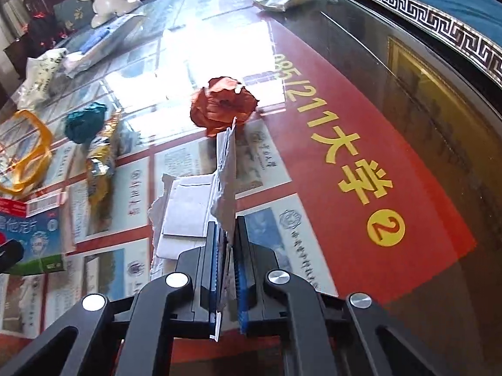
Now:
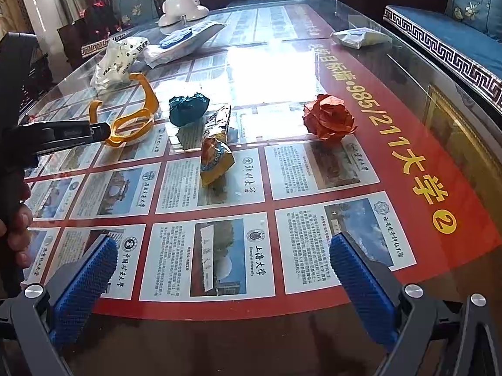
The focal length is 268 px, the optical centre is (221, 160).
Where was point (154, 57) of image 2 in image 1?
[72, 67]
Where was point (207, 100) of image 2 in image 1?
[102, 109]
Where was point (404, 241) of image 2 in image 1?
[320, 265]
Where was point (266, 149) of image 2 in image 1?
[156, 156]
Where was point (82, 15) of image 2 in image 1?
[25, 30]
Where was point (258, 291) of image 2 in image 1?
hidden
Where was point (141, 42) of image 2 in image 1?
[60, 53]
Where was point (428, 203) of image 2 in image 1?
[361, 203]
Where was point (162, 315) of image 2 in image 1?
hidden
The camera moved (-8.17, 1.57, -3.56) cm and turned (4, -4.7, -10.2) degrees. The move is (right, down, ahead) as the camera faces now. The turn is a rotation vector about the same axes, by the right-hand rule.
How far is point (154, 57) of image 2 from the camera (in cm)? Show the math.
Match in image 1: (72, 67)
Lens distortion: too large to triangulate
Depth by eye: about 50.9 cm
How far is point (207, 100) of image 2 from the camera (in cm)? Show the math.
Match in image 1: (102, 109)
Lens distortion: too large to triangulate
Depth by eye: about 31.9 cm
